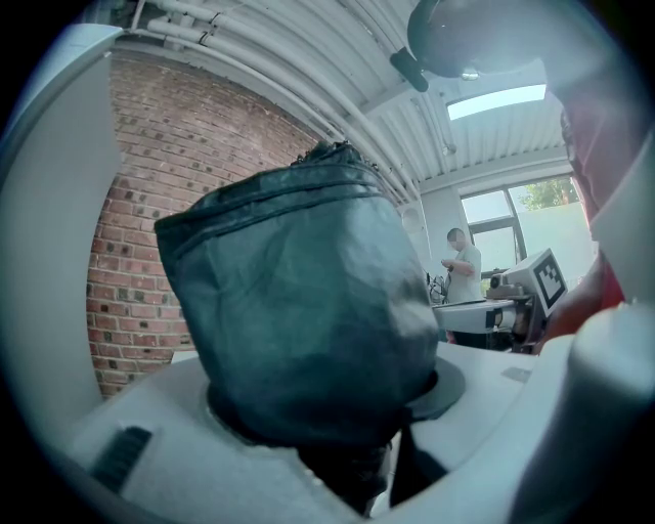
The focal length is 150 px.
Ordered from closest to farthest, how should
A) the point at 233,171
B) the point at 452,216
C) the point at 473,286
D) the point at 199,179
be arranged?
the point at 199,179, the point at 233,171, the point at 473,286, the point at 452,216

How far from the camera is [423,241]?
1.382 metres

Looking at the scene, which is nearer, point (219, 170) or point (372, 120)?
point (219, 170)

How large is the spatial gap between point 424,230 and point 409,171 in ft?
4.973

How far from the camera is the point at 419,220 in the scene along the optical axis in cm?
142.7

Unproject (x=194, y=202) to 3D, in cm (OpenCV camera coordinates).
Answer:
(-64.5, -28.1, 56.7)

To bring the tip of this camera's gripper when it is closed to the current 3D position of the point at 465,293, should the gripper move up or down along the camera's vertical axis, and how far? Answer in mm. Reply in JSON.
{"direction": "down", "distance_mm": 290}

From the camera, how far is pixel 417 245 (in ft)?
4.665

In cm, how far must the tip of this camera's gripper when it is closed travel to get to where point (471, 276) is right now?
193.6

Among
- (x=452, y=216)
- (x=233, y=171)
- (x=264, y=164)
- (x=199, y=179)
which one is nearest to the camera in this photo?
(x=199, y=179)

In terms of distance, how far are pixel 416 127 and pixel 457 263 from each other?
172.1cm

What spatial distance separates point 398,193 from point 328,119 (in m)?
1.666

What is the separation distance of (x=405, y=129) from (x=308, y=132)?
125.7 centimetres

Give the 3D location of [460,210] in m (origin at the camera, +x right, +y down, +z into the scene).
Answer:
(2.135, -0.844, 2.048)

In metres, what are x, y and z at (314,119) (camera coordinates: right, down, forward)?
(-0.156, -1.378, 1.179)

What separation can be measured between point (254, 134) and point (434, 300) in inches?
89.59

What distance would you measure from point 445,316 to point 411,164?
9.004 ft

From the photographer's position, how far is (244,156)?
756 millimetres

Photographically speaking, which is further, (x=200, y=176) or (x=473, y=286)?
(x=473, y=286)

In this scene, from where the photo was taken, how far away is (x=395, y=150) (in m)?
1.833

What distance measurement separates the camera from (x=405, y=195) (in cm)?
229.9

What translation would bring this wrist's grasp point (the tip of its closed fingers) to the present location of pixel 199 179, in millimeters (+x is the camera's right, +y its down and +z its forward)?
(-664, -461, 467)

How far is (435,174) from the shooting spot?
2.210m

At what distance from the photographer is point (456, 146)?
1.539m

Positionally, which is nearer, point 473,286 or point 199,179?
point 199,179

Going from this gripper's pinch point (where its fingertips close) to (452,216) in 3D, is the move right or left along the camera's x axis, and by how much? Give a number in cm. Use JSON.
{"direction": "right", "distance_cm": 201.7}

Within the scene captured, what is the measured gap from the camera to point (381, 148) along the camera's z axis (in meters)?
1.509
